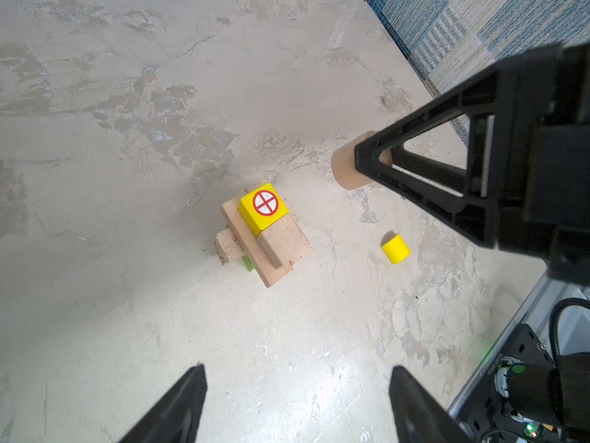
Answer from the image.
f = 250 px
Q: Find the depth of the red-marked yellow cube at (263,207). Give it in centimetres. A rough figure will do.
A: The camera is 20 cm from the red-marked yellow cube at (263,207).
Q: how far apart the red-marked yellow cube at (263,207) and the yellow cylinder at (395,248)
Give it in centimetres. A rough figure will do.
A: About 24 cm, straight-line.
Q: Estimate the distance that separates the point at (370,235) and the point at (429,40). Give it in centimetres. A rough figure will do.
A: Looks like 48 cm.
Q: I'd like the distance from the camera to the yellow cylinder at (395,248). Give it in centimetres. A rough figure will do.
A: I'd say 36 cm.
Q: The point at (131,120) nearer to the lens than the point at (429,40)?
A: Yes.
